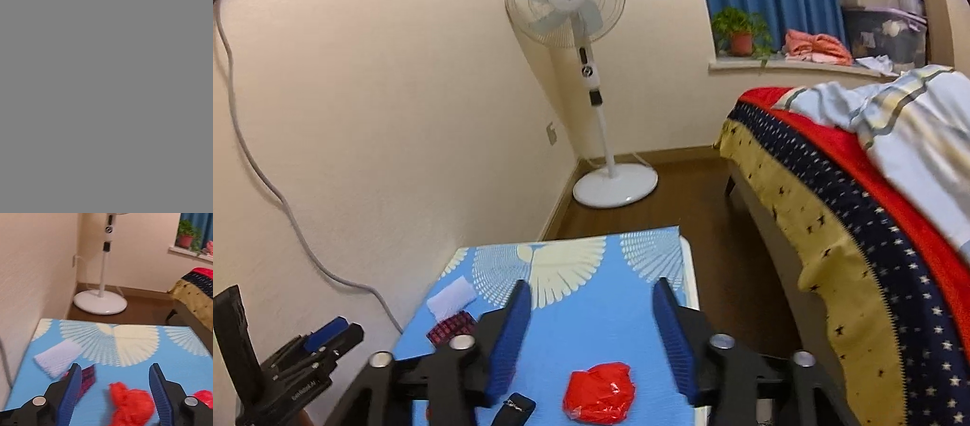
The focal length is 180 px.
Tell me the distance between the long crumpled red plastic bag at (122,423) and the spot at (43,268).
That's roughly 423 mm.

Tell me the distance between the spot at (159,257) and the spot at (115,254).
That's roughly 384 mm.

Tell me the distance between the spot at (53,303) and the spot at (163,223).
That's roughly 1135 mm.

